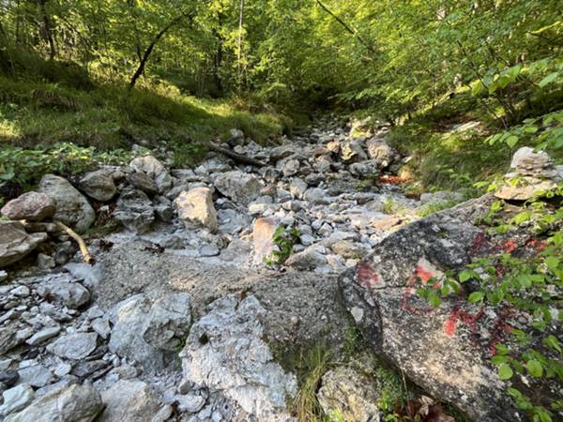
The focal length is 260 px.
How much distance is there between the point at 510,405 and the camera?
3.79ft

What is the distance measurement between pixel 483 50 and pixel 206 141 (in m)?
5.38

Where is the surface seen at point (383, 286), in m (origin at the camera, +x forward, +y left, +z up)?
(1.67, -0.66, -0.49)

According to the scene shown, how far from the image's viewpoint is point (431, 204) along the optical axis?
4094mm

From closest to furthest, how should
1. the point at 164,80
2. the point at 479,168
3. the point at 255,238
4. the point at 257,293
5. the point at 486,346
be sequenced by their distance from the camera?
the point at 486,346 → the point at 257,293 → the point at 255,238 → the point at 479,168 → the point at 164,80

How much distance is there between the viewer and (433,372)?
133cm

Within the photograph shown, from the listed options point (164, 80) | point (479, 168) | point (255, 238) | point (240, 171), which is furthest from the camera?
point (164, 80)

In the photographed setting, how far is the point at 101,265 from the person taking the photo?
2619mm

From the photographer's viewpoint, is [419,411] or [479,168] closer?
[419,411]

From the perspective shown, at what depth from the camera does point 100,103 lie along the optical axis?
223 inches

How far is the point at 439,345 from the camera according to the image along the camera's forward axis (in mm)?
1371

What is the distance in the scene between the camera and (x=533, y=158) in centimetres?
164

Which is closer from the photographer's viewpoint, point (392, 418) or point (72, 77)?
point (392, 418)

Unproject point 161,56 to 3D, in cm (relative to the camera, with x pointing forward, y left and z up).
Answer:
(759, 352, 454)

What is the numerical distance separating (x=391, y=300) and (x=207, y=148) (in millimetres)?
5453

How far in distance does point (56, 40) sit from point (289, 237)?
28.0 ft

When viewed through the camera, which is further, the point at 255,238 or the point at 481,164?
the point at 481,164

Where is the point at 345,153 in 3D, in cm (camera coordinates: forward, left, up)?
(714, -178, 159)

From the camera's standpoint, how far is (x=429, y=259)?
1.65m

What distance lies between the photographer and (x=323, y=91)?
13570mm

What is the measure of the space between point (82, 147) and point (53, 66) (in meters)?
3.73

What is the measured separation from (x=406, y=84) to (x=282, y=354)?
5.97 metres

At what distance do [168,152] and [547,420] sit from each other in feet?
19.5
